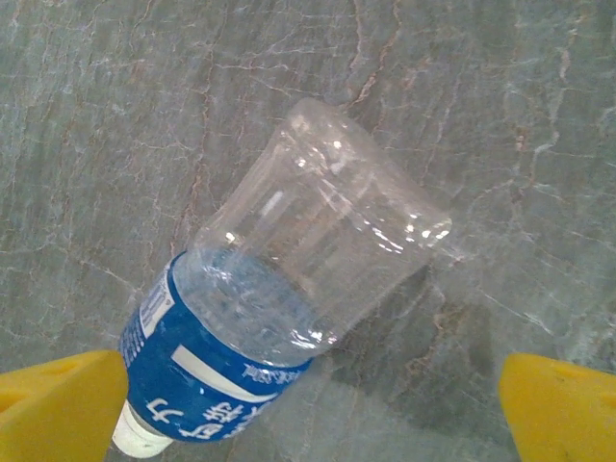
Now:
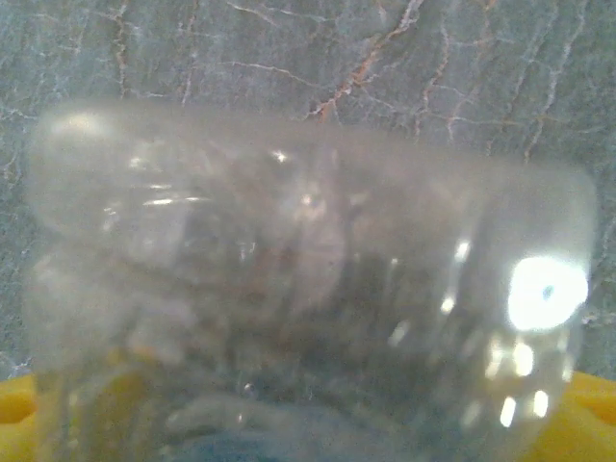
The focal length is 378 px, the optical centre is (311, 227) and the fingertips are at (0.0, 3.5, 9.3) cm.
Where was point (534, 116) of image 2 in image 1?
[430, 146]
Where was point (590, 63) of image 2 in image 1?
[460, 118]
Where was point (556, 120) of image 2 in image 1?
[442, 148]
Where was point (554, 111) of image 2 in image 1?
[441, 143]
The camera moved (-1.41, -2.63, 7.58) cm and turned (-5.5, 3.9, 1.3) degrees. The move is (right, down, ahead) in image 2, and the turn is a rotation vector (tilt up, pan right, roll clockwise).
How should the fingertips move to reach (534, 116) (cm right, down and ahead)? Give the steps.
Same point in image 1: (430, 146)
Lens distortion: small
Corrected for the turn = (430, 146) rotated by (5.5, -3.9, -1.3) degrees = (403, 107)
Disparity in x = 403 - 534 = -131 px
Pixels from centre = 403 - 311 = 92 px
Depth = (focal length * move right - pixels from centre * move ahead) / disparity = (378 * (-1.41) - 92 * 7.58) / (-131) = (-532.98 - 697.36) / (-131) = -1230.34 / (-131) = 9.4 cm
Right of the camera = (x - centre x) * depth / focal length = (534 - 311) * 9.4 / 378 = 5.5 cm
Down from the camera = (y - centre y) * depth / focal length = (116 - 227) * 9.4 / 378 = -2.8 cm
From the fingertips = (right, down, depth) - fingertips = (5.5, -2.8, 9.4) - (0.0, 3.5, 9.3) = (5.5, -6.3, 0.1) cm
Between the fingers? no
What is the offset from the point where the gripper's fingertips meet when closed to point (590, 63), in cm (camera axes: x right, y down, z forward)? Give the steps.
Same point in image 1: (460, 118)
Lens distortion: small
Corrected for the turn = (460, 118) rotated by (5.5, -3.9, -1.3) degrees = (432, 78)
Disparity in x = 432 - 590 = -158 px
Pixels from centre = 432 - 311 = 121 px
Depth = (focal length * move right - pixels from centre * move ahead) / disparity = (378 * (-1.41) - 121 * 7.58) / (-158) = (-532.98 - 917.18) / (-158) = -1450.16 / (-158) = 9.2 cm
Right of the camera ≈ 6.9 cm
Down from the camera ≈ -4.1 cm
From the fingertips = (right, down, depth) - fingertips = (6.9, -4.1, 9.2) - (0.0, 3.5, 9.3) = (6.9, -7.6, -0.1) cm
Between the fingers? no
